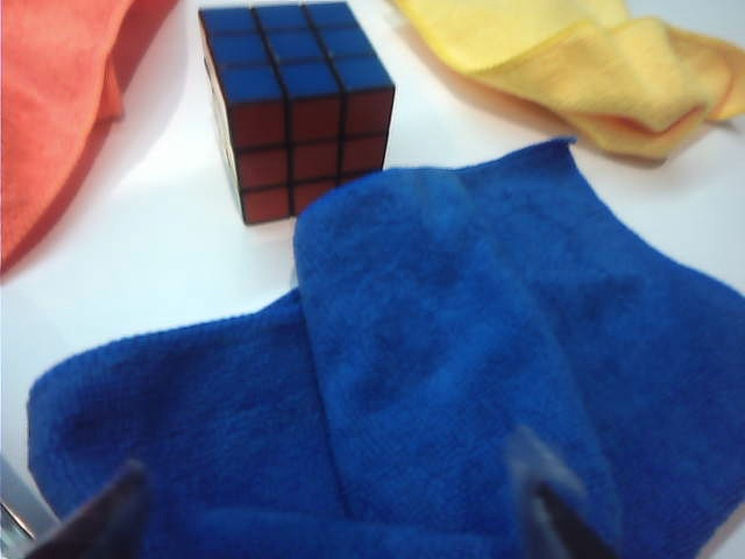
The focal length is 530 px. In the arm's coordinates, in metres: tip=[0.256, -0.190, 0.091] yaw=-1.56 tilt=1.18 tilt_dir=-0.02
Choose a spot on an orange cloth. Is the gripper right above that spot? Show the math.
Orange cloth: at (58, 105)
Spot straight below the gripper: (328, 539)
Error right in the image ≈ -0.120 m
Error up in the image ≈ 0.156 m
Image right, in the arm's axes = (cos(yaw), sin(yaw)) = (cos(-1.56), sin(-1.56)) = (0.011, -1.000)
Image up, in the arm's axes = (-sin(yaw), cos(yaw)) = (1.000, 0.011)
Move = error right * image right + error up * image up = -0.120 * (0.011, -1.000) + 0.156 * (1.000, 0.011) = (0.155, 0.122) m
Goal = tip + move = (0.256, -0.190) + (0.155, 0.122) = (0.411, -0.068) m
Length of the move = sqrt(0.155^2 + 0.122^2) = 0.197 m
Lined up (within 0.02 m)? 0.197 >= 0.02, so no
